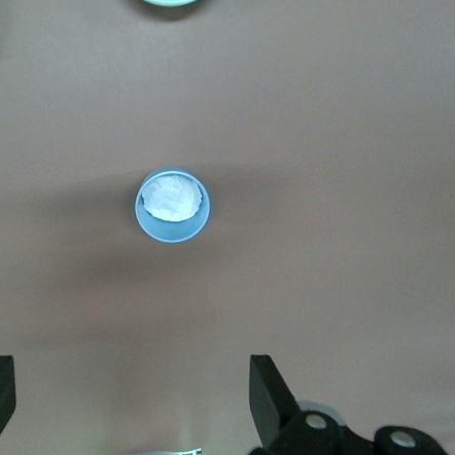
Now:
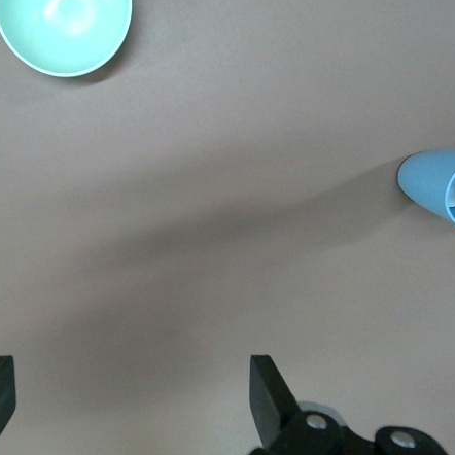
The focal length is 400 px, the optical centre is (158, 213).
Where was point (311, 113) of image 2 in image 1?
[358, 94]
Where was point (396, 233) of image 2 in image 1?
[406, 220]
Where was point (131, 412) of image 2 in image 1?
[129, 352]
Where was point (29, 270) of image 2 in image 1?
[64, 191]
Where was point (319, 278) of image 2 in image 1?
[331, 250]
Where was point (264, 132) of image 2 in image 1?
[313, 102]
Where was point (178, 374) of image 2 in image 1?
[183, 321]
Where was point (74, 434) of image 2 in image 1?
[69, 366]
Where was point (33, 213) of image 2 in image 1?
[82, 135]
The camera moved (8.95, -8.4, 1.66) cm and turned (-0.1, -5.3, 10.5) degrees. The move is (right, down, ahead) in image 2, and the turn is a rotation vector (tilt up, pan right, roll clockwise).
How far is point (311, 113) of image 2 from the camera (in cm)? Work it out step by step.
Same point in image 1: (358, 94)
Lens distortion: small
With the camera's turn undone = (358, 94) rotated by (0.1, 5.3, -10.5) degrees = (380, 48)
Disparity in x = 380 - 311 = 69 px
Pixels from centre = 380 - 158 = 222 px
Depth = (focal length * move right - pixels from centre * move ahead) / disparity = (400 * 8.95 - 222 * 1.66) / 69 = (3580 - 368.52) / 69 = 3211.48 / 69 = 46.5 cm
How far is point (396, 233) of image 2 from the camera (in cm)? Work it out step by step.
Same point in image 1: (406, 220)
Lens distortion: small
With the camera's turn undone = (406, 220) rotated by (0.1, 5.3, -10.5) degrees = (457, 168)
Disparity in y = 168 - 233 = -65 px
Pixels from centre = 168 - 213 = -45 px
Depth = (focal length * move down - pixels from centre * move ahead) / disparity = (400 * (-8.4) - (-45) * 1.66) / (-65) = (-3360 - (-74.7)) / (-65) = -3285.3 / (-65) = 50.5 cm
